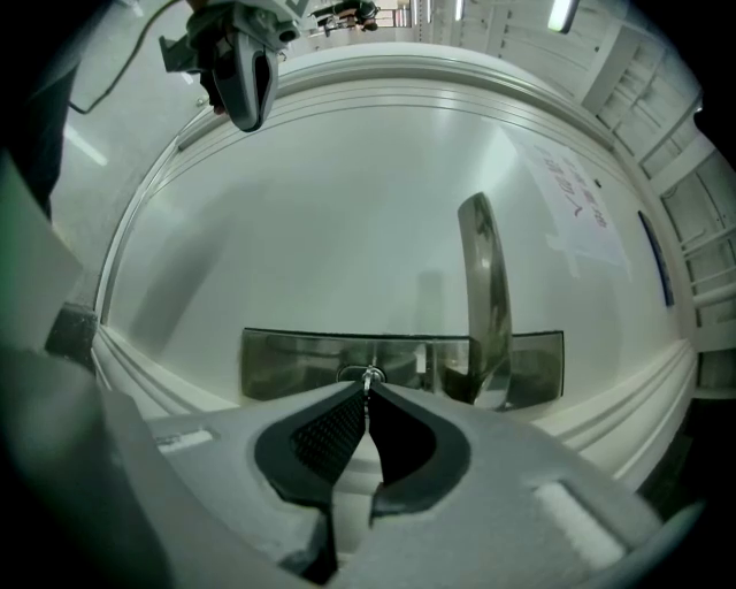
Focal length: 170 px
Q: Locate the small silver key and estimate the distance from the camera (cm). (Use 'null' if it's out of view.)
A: x=369, y=375, 13.7 centimeters
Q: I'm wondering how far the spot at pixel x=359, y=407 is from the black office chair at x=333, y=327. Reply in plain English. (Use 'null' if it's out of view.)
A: null
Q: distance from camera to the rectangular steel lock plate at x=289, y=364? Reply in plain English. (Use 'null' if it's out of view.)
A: 13.9 centimeters from the camera.
